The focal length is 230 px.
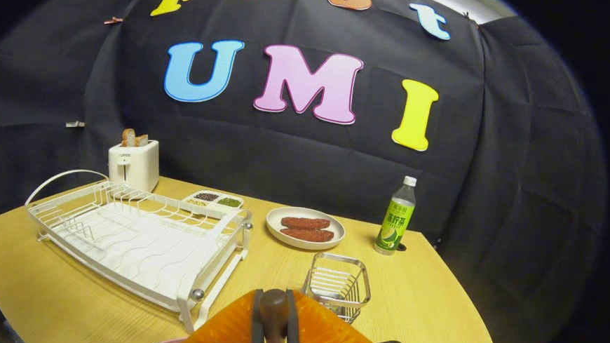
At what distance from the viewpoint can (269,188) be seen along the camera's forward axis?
0.755 metres

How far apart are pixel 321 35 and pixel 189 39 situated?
489 millimetres

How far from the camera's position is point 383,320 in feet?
0.866

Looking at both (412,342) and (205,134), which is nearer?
(412,342)

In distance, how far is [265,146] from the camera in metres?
0.733

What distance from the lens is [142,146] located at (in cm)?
50.0

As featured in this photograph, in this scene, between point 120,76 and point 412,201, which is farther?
point 120,76

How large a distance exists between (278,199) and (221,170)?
22.6 centimetres

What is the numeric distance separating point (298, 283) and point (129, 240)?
328 millimetres

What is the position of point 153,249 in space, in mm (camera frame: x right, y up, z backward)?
(-267, -152, -318)

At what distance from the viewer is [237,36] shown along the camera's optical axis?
671 millimetres

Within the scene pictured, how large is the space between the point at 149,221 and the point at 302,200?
48.8 centimetres

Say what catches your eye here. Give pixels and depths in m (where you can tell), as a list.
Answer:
- white toaster (133, 165): 0.460 m
- green bottle (397, 217): 0.481 m
- dark brown spoon (273, 311)
- white dish rack (137, 242): 0.323 m
- divided tray (214, 202): 0.565 m
- small wire basket (338, 284)

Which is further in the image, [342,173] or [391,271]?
[342,173]

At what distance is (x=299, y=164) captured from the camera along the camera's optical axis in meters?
0.748

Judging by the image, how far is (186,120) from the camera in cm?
70.7

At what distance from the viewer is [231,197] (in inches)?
24.85

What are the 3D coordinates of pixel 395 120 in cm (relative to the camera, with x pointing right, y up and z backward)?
(31.9, 21.0, -75.2)
